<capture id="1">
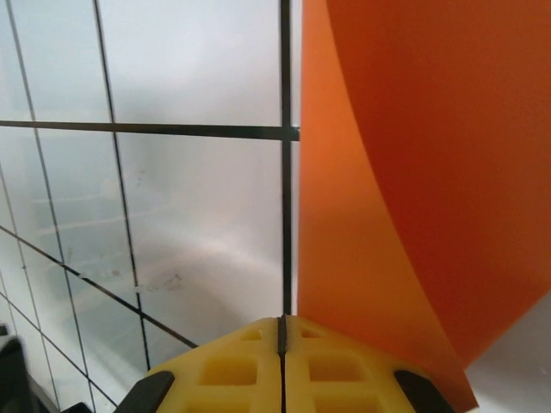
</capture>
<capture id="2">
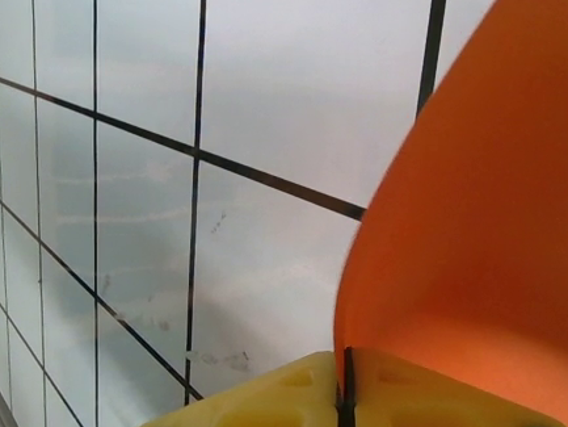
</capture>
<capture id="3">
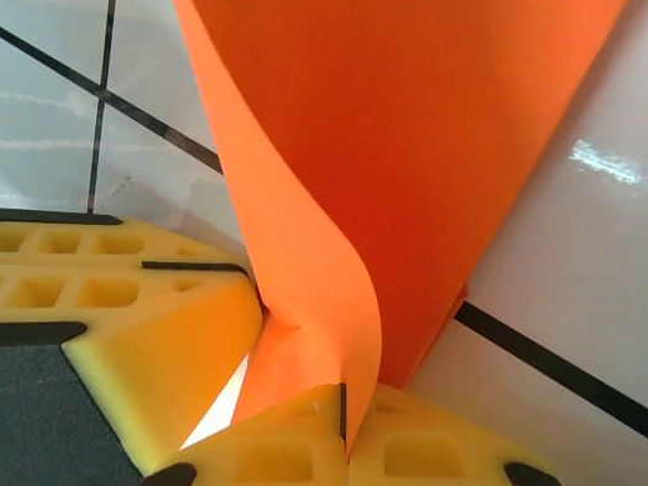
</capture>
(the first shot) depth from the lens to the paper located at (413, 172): 6.6cm
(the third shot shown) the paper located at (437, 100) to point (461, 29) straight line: 1.0cm
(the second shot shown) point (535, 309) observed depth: 9.7cm
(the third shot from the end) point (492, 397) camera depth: 8.1cm
